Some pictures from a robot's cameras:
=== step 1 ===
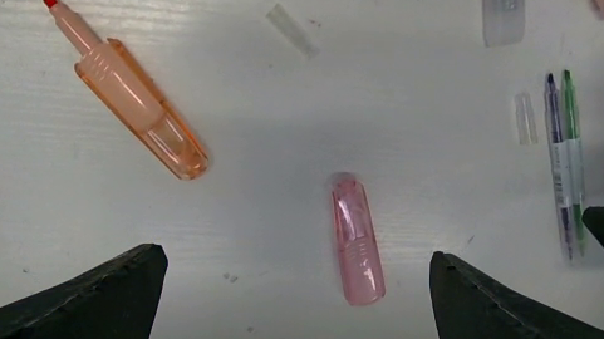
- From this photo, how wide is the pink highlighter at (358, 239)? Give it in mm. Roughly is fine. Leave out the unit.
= 25
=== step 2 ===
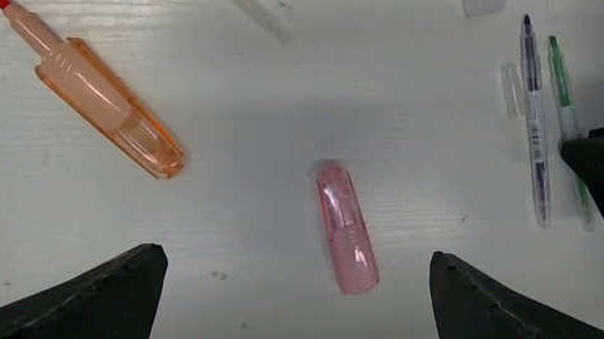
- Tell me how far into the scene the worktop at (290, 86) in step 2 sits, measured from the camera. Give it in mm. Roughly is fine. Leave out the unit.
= 276
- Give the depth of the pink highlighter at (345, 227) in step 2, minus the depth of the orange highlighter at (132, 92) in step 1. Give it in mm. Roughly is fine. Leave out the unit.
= 47
